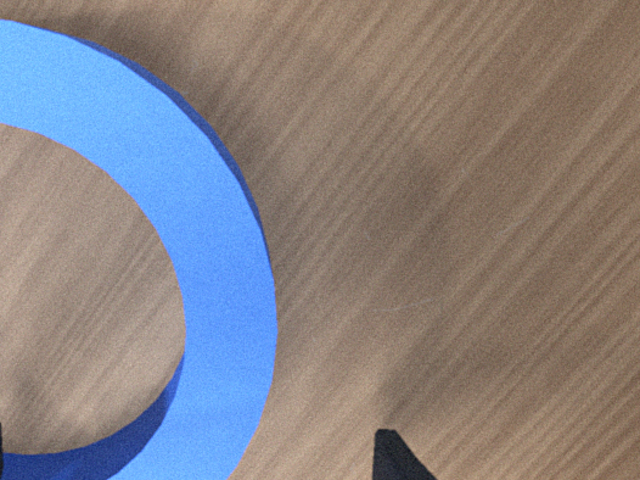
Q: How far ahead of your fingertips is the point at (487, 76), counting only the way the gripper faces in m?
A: 0.011
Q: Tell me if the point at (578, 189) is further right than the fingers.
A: yes
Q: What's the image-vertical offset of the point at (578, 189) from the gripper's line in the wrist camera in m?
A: 0.053 up
